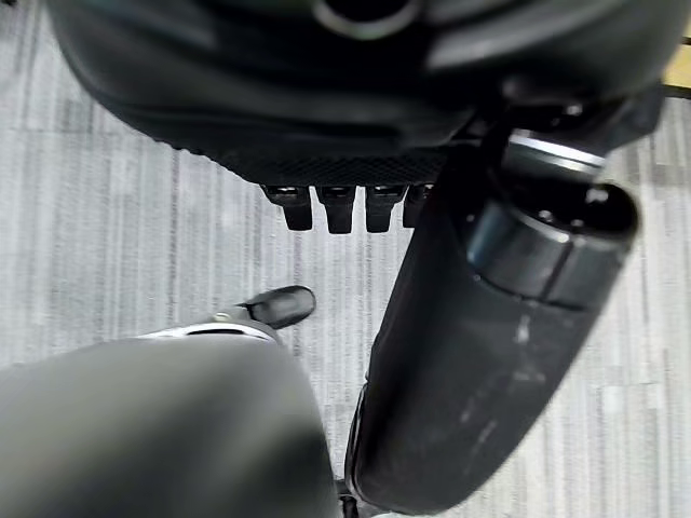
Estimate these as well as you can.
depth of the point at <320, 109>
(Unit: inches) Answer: 1.9 in
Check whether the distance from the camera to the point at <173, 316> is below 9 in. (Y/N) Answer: N
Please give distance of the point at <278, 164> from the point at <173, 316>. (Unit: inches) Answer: 23.5 in
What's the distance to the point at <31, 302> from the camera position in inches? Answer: 21.6 in
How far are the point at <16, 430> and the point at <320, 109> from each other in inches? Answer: 4.0 in
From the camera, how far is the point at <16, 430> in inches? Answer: 3.0 in
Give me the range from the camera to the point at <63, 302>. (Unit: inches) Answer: 21.8 in
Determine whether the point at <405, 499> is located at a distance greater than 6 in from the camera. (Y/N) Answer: N
